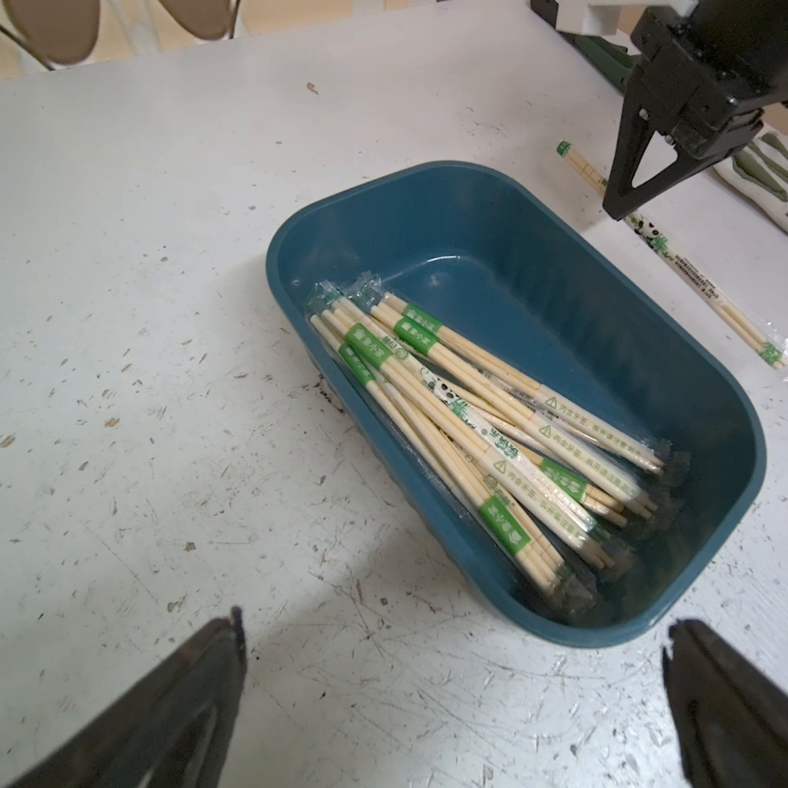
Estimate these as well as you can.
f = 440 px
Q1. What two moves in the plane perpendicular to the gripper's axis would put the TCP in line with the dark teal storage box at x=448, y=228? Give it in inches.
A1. 0.3 to the left, then 1.6 up

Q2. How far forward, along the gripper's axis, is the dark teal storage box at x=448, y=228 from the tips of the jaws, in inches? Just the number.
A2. 11.1

